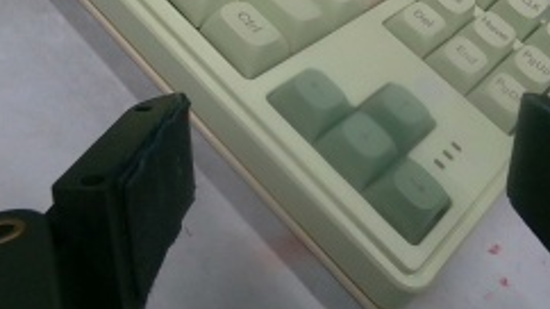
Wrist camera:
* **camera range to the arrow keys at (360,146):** 13 centimeters
